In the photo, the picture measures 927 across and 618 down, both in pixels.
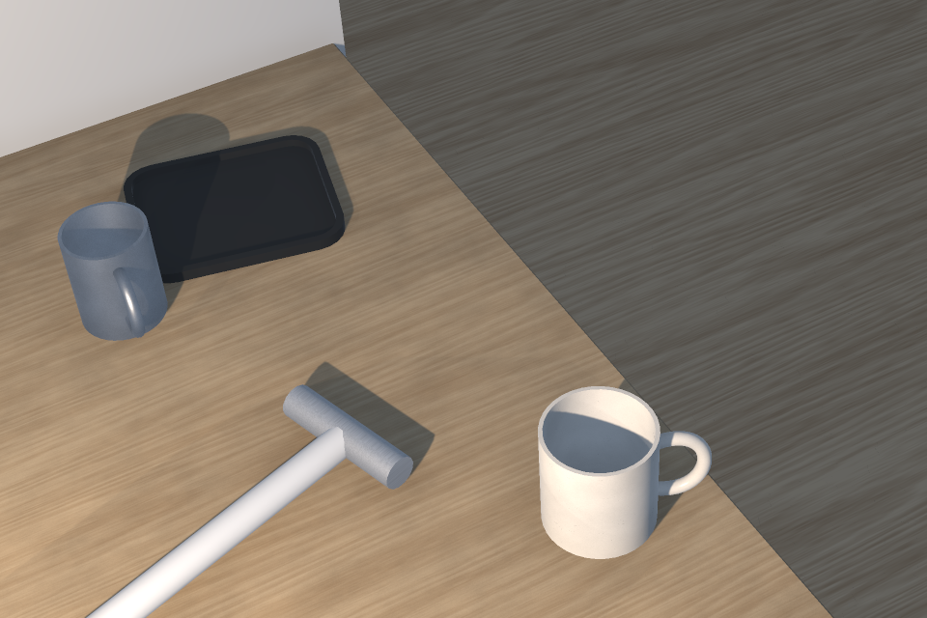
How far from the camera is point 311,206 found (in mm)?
1416

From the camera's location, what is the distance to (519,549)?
3.733 ft

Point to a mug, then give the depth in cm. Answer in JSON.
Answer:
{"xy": [606, 446], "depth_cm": 116.5}

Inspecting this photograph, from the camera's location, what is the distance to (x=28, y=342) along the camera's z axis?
4.322 feet

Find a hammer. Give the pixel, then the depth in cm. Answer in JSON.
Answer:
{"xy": [266, 499], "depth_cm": 115.3}

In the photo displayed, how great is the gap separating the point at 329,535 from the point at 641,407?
0.776 feet

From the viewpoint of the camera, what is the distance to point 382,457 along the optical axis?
1.173 meters

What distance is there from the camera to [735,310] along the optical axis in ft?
8.173

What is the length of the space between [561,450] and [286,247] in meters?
0.338

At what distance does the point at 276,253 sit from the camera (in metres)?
1.368

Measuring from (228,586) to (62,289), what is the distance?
354mm

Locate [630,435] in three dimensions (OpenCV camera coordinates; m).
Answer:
(0.116, 0.088, 1.146)

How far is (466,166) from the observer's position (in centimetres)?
278.1

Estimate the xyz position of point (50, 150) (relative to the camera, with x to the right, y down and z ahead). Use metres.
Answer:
(-0.376, -0.145, 1.500)

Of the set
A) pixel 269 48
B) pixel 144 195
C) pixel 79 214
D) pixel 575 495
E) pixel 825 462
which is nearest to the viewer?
pixel 575 495

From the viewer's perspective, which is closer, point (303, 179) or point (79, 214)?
point (79, 214)

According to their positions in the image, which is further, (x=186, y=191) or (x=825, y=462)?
(x=825, y=462)

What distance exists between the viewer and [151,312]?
1310mm

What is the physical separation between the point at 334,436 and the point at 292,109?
0.439 meters
